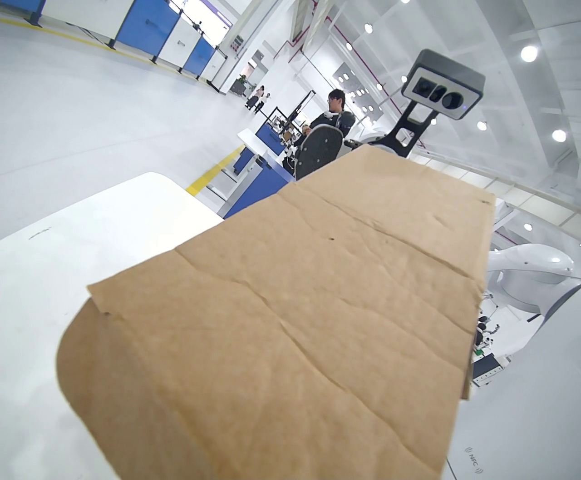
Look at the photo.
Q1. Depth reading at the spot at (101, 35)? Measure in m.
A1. 2.86

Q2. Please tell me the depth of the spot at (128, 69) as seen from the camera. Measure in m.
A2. 2.91

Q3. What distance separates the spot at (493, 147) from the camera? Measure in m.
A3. 5.76

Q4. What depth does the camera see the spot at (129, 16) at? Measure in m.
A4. 2.84

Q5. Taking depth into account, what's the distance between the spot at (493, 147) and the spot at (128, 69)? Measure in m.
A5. 8.71

